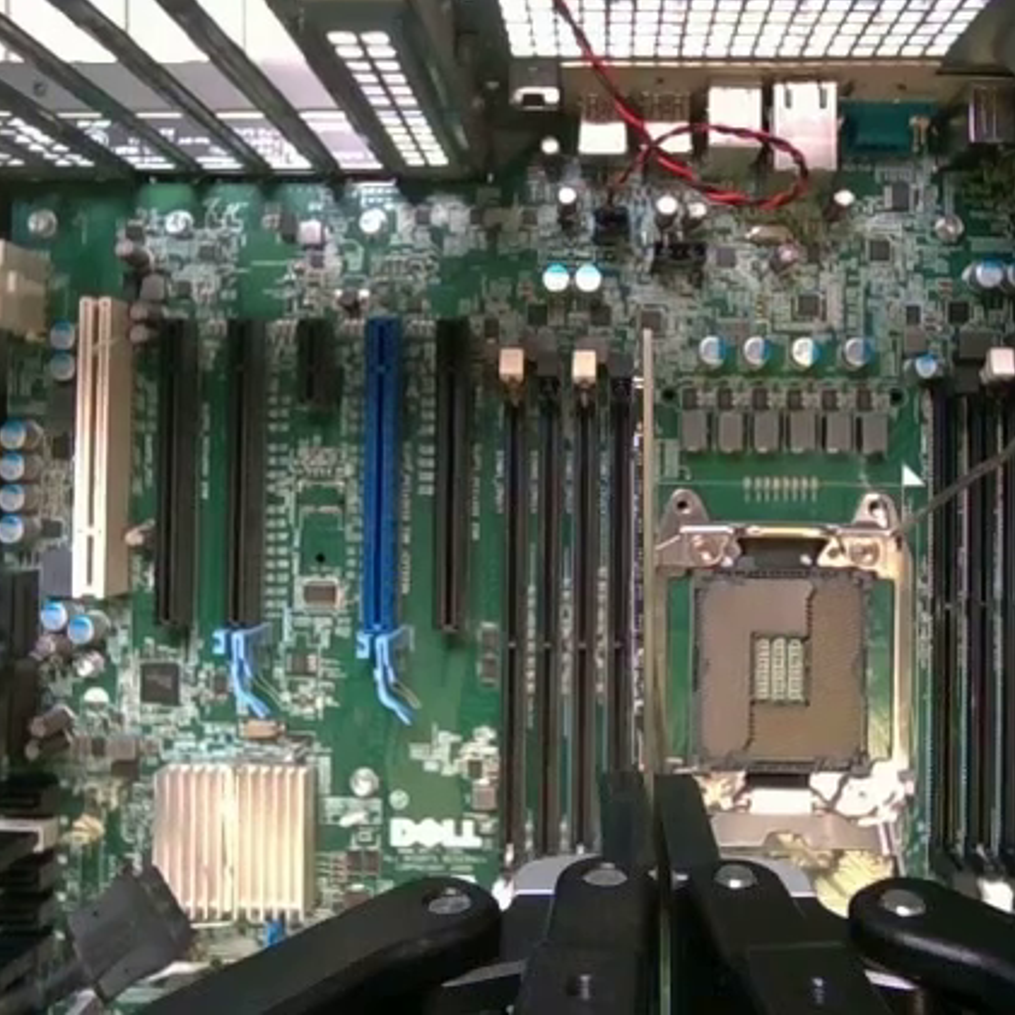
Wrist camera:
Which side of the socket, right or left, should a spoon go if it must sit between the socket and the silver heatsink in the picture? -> left
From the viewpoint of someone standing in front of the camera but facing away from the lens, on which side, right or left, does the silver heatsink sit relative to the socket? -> left
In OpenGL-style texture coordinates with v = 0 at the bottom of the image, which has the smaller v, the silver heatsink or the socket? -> the silver heatsink
